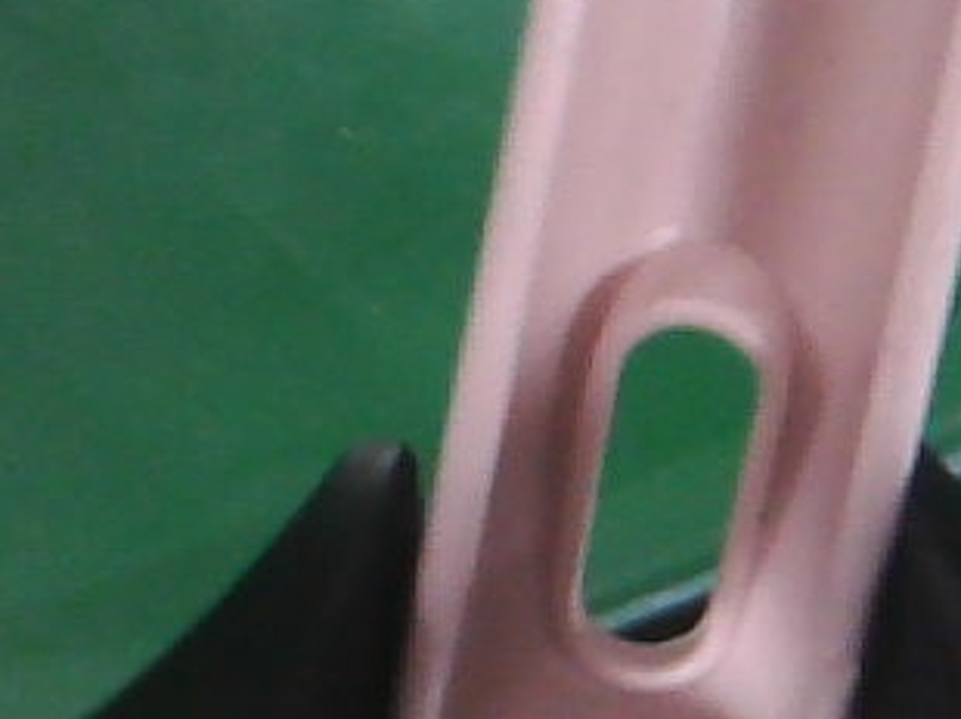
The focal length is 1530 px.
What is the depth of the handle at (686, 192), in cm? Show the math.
Real size ≈ 3.2 cm
Edges: (505, 149), (957, 257)
Size in pixels = √((957 - 505)² + (257 - 149)²) = 465 px
Depth = focal length · real size / size in pixels = 1530 · 3.2 / 465 = 10.5 cm
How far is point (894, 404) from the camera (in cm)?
10.3
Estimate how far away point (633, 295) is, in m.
0.112
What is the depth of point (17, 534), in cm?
31.9
